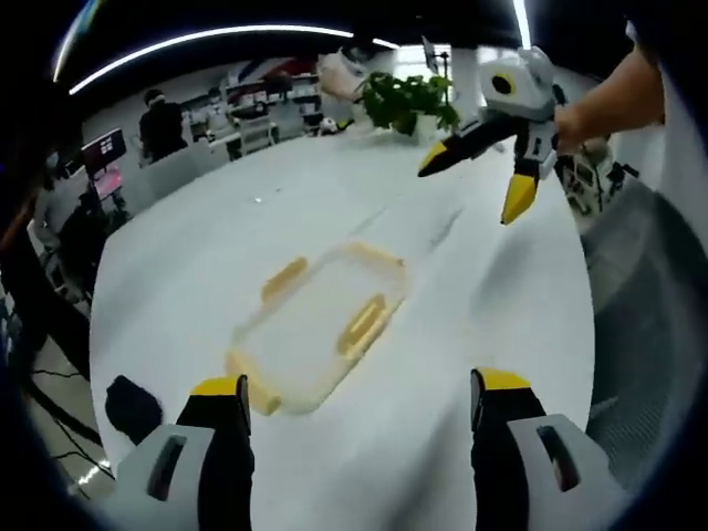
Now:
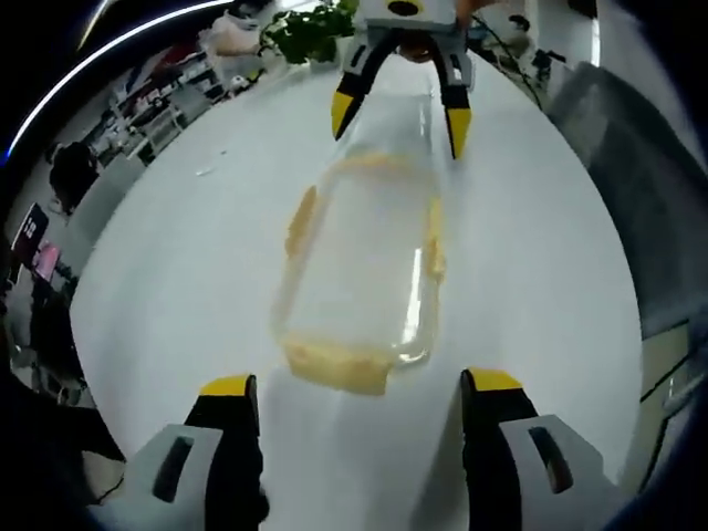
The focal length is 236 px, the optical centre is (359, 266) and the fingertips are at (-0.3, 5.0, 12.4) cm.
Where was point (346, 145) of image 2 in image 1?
[360, 231]
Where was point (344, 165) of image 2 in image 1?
[346, 248]
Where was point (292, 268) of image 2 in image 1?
[261, 311]
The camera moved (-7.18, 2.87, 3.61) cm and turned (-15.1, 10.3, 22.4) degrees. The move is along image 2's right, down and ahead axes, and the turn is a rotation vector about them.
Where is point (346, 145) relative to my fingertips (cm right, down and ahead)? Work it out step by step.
Same point in image 1: (360, 231)
Lens distortion: small
Corrected for the turn = (360, 231) rotated by (15.1, -10.3, -22.4) degrees = (289, 175)
Parallax in x = 289 − 346 = -57 px
Pixels from centre = 289 − 359 = -70 px
Depth = (focal length × move right − pixels from centre × move ahead) ÷ parallax = (236 × (-7.18) − (-70) × 3.61) ÷ (-57) = (-1694.48 − (-252.7)) ÷ (-57) = -1441.78 ÷ (-57) = 25.3 cm
Right of the camera ≈ -1.5 cm
Down from the camera ≈ -14.4 cm
From the fingertips = (right, down, depth) − fingertips = (-1.5, -14.4, 25.3) − (-0.3, 5.0, 12.4) = (-1.2, -19.4, 12.9) cm
Between the fingers? no
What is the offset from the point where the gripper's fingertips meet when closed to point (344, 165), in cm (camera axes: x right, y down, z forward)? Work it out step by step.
Same point in image 1: (346, 248)
Lens distortion: small
Corrected for the turn = (346, 248) rotated by (15.1, -10.3, -22.4) degrees = (282, 198)
Parallax in x = 282 − 344 = -62 px
Pixels from centre = 282 − 359 = -77 px
Depth = (focal length × move right − pixels from centre × move ahead) ÷ parallax = (236 × (-7.18) − (-77) × 3.61) ÷ (-62) = (-1694.48 − (-277.97)) ÷ (-62) = -1416.51 ÷ (-62) = 22.8 cm
Right of the camera ≈ -1.6 cm
Down from the camera ≈ -10.5 cm
From the fingertips = (right, down, depth) − fingertips = (-1.6, -10.5, 22.8) − (-0.3, 5.0, 12.4) = (-1.3, -15.5, 10.4) cm
Between the fingers? no
